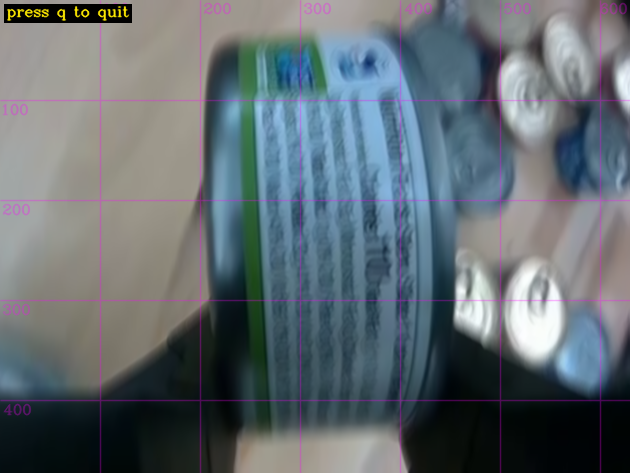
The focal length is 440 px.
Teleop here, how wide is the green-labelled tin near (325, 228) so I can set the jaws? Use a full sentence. The true width of the green-labelled tin near (325, 228) is 4 cm.
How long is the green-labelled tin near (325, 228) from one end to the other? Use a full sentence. Based on the photo, the length of the green-labelled tin near (325, 228) is estimated at 7 cm.
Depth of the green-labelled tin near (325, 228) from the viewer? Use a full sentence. The green-labelled tin near (325, 228) has a depth from the camera of 7 cm.
